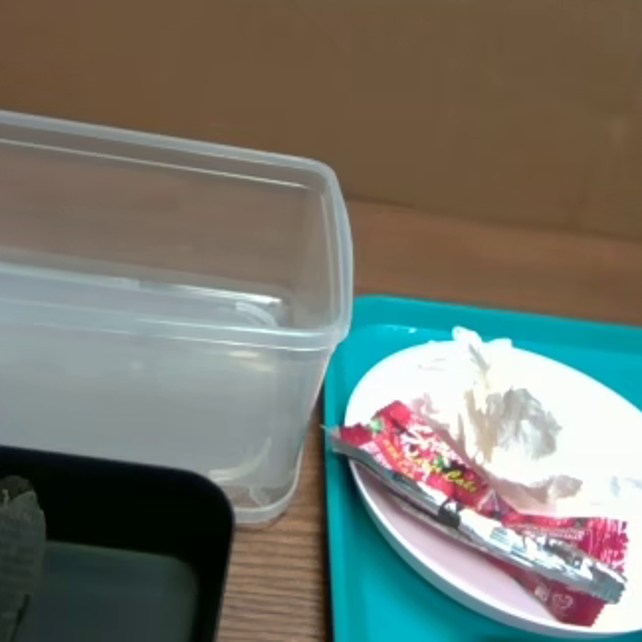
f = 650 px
**The teal tray at (387,605) within 400 mm of the fingers' ends?
A. No B. Yes**
B

